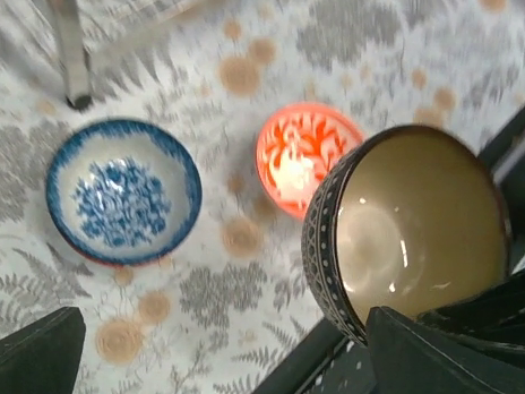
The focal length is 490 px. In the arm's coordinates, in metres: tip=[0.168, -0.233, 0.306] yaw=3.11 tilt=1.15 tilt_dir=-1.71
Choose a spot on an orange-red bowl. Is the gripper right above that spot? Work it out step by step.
Orange-red bowl: pixel (308, 134)
Where the gripper would land: (151, 355)
Error right in the picture: about 0.136 m
Error up in the picture: about 0.211 m
Picture right, in the arm's axes = (cos(yaw), sin(yaw)) = (cos(3.11), sin(3.11)) = (-1.000, 0.032)
Picture up, in the arm's axes = (-sin(yaw), cos(yaw)) = (-0.032, -1.000)
Move = error right * picture right + error up * picture up = 0.136 * (-1.000, 0.032) + 0.211 * (-0.032, -1.000) = (-0.143, -0.207) m
New position = tip + move = (0.168, -0.233) + (-0.143, -0.207) = (0.025, -0.440) m
Length of the move = sqrt((-0.143)^2 + (-0.207)^2) = 0.252 m
Lined up (within 0.02 m)? 0.252 >= 0.02, so no
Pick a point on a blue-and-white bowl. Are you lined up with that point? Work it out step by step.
Blue-and-white bowl: pixel (125, 188)
Where the gripper would land: (151, 355)
Error right in the picture: about -0.033 m
Error up in the picture: about 0.141 m
Picture right, in the arm's axes = (cos(yaw), sin(yaw)) = (cos(3.11), sin(3.11)) = (-1.000, 0.032)
Picture up, in the arm's axes = (-sin(yaw), cos(yaw)) = (-0.032, -1.000)
Move = error right * picture right + error up * picture up = -0.033 * (-1.000, 0.032) + 0.141 * (-0.032, -1.000) = (0.028, -0.142) m
New position = tip + move = (0.168, -0.233) + (0.028, -0.142) = (0.196, -0.375) m
Length of the move = sqrt(0.028^2 + (-0.142)^2) = 0.145 m
Lined up (within 0.02 m)? 0.145 >= 0.02, so no
